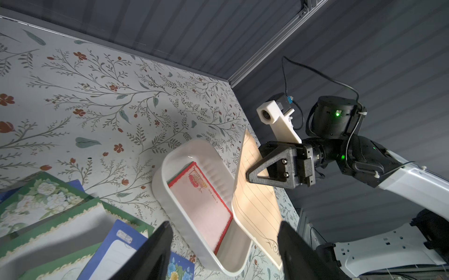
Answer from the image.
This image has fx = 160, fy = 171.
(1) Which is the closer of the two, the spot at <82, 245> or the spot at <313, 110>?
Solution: spot at <82, 245>
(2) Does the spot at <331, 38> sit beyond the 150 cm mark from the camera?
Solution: no
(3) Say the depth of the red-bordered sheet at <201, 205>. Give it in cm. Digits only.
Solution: 35.8
